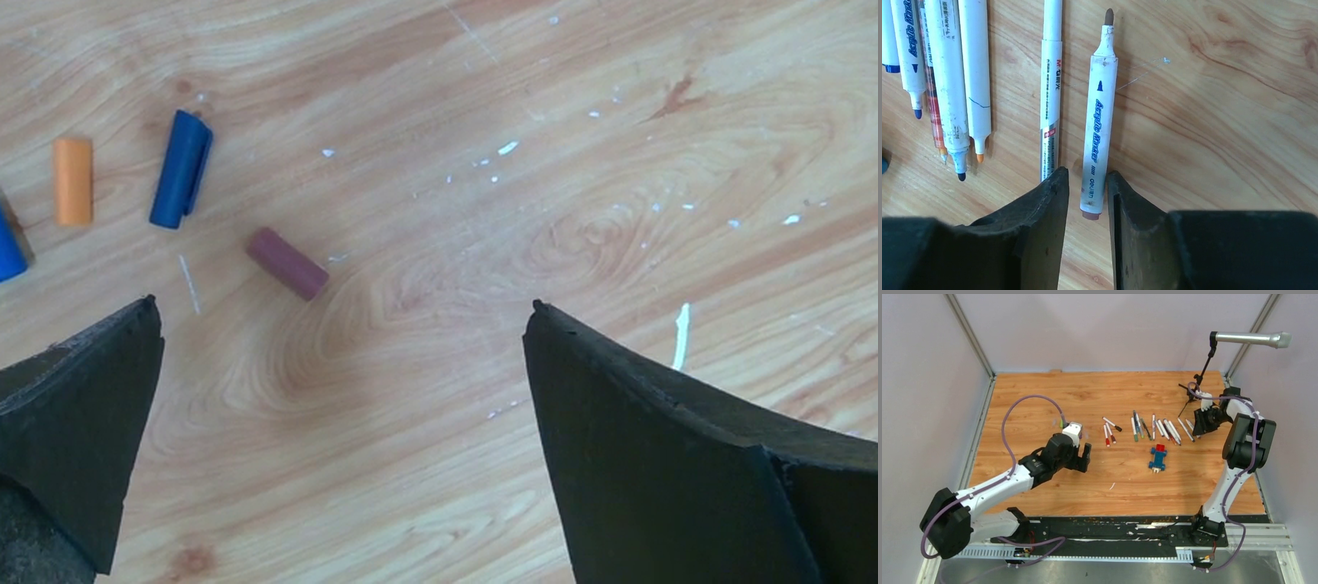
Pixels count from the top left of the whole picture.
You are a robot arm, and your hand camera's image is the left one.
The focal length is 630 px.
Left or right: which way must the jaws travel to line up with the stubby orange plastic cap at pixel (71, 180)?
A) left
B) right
A
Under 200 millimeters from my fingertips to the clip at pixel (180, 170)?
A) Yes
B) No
A
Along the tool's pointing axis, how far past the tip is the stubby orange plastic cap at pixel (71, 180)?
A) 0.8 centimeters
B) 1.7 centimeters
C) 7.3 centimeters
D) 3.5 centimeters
C
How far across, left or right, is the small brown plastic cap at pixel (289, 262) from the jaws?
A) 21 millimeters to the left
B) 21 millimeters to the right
A
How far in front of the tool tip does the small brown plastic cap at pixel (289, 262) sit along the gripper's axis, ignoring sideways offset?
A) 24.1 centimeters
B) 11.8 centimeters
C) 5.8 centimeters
C
